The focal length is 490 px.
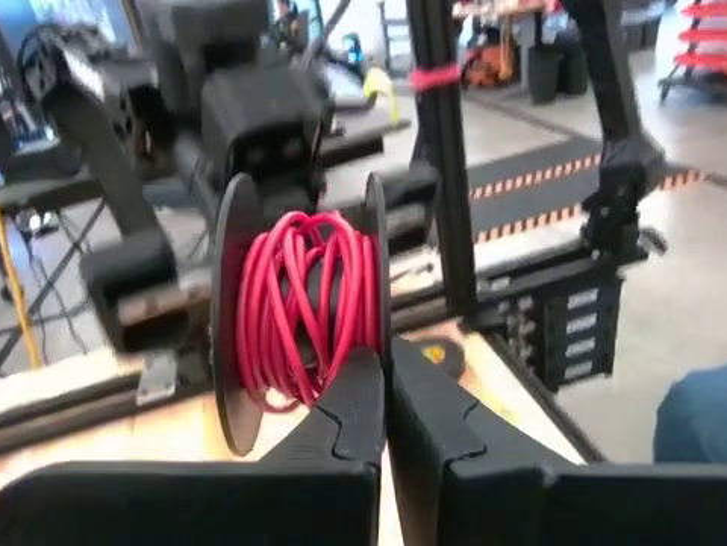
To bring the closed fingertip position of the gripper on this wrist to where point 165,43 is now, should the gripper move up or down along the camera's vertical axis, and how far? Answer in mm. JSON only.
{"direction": "up", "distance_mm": 133}

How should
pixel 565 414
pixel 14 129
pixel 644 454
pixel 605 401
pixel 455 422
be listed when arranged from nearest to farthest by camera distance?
pixel 455 422, pixel 565 414, pixel 14 129, pixel 644 454, pixel 605 401

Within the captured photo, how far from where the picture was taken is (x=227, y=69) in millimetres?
242

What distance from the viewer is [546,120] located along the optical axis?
12.378ft

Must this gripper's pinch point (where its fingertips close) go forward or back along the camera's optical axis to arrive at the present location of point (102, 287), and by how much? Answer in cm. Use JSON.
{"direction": "forward", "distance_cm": 9.7}

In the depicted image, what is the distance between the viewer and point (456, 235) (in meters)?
0.624

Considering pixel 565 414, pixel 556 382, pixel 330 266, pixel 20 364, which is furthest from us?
pixel 20 364

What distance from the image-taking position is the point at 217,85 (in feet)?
0.703

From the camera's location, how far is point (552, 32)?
159.84 inches

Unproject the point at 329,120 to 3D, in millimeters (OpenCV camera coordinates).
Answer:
(-16, -72, 231)

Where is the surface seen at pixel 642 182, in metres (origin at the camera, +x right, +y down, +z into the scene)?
(0.360, -0.116, 0.649)

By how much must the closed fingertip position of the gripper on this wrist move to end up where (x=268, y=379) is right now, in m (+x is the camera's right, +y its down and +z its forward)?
(-0.027, 0.004, 0.002)

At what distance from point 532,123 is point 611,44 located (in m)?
3.402

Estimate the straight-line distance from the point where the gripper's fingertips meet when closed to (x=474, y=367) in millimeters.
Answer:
515

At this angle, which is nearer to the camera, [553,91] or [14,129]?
[14,129]

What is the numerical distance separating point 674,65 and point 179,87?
409.9 centimetres

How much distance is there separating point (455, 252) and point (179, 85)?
17.55 inches

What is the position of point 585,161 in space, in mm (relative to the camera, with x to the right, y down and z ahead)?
(1299, -654, 2942)

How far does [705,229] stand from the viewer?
210.3 cm

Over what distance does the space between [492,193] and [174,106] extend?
268.5cm

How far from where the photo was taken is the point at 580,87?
4.057 meters

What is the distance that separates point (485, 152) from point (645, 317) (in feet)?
6.502

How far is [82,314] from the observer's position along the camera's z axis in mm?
2467

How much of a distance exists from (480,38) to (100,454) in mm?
5219

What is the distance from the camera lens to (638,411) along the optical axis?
1.382 meters

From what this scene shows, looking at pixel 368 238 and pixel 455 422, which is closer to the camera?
pixel 455 422

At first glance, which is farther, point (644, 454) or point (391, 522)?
point (644, 454)
